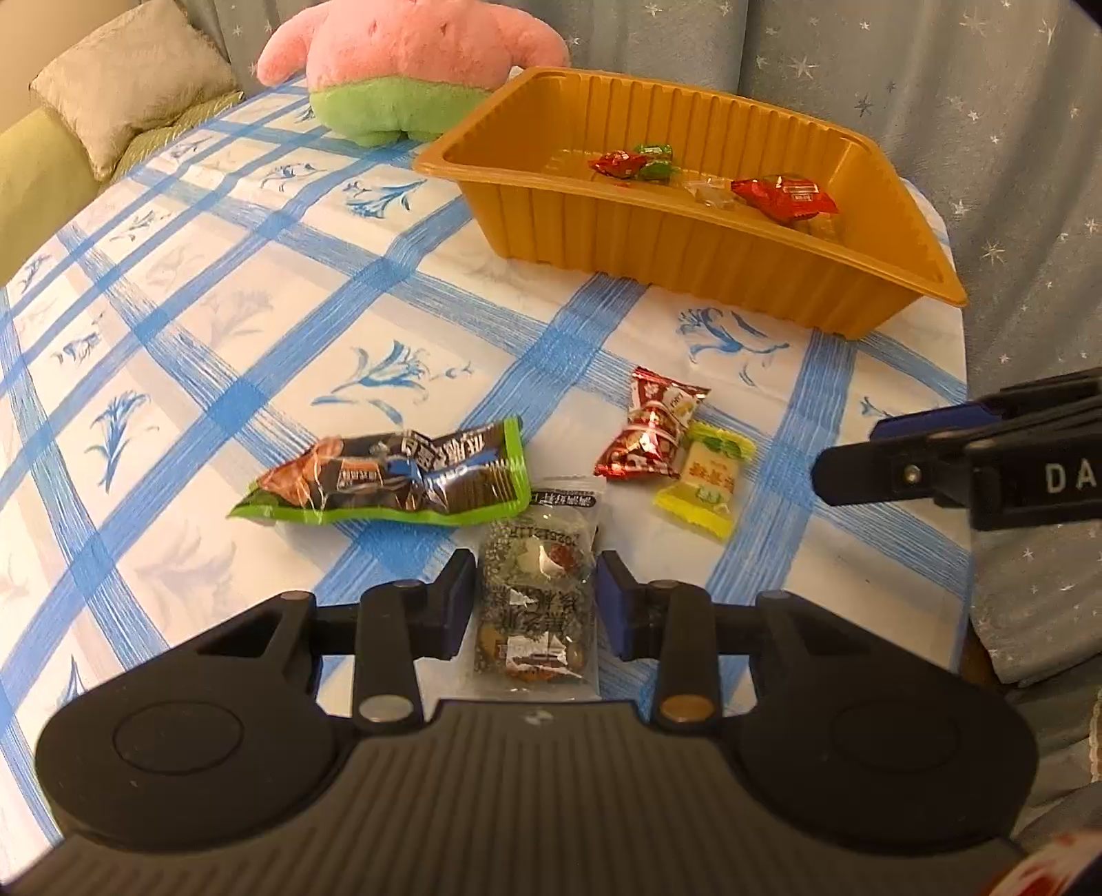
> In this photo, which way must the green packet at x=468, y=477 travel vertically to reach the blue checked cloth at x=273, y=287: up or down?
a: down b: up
b
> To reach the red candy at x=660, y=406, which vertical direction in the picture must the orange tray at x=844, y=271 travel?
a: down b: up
a
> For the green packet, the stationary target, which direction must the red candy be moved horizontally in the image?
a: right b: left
b
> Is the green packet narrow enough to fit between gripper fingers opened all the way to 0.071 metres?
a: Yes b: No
a
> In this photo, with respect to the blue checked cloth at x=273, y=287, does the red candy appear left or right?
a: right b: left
a
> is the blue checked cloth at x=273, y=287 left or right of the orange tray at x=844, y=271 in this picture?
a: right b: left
b
